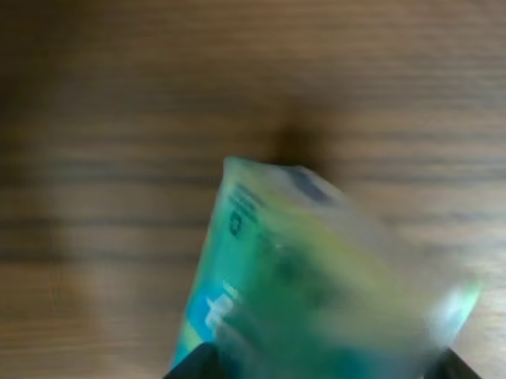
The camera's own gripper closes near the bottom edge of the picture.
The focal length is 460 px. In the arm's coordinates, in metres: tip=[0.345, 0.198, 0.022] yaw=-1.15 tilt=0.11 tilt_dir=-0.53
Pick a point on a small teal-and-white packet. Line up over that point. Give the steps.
Small teal-and-white packet: pixel (320, 318)
Where the gripper would land: (316, 369)
Offset right in the image ≈ 0.000 m
Offset up in the image ≈ 0.017 m
Image right, in the arm's axes = (cos(yaw), sin(yaw)) = (cos(-1.15), sin(-1.15)) = (0.408, -0.913)
Image up, in the arm's axes = (-sin(yaw), cos(yaw)) = (0.913, 0.408)
Move = offset right × image right + offset up × image up = 0.000 × (0.408, -0.913) + 0.017 × (0.913, 0.408) = (0.016, 0.007) m
Goal = tip + move = (0.345, 0.198) + (0.016, 0.007) = (0.361, 0.205) m
Distance to move = √(0.016² + 0.007²) = 0.017 m
Lined up before the move (within 0.02 m)? 0.017 < 0.02, so yes
